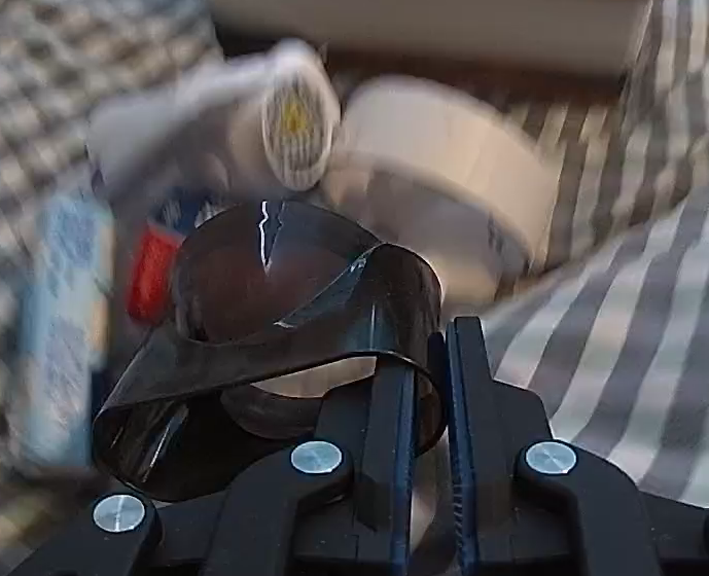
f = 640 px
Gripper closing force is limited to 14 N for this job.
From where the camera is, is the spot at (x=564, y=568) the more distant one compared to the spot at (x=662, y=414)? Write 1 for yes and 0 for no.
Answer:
0
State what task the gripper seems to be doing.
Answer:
It seems to be picking up or handling a dark, glossy, see-through curved object.
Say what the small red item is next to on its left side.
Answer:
A light blue and white package
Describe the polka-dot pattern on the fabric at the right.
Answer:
The fabric at the right has stripes, not polka dots.
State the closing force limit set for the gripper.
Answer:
14 N
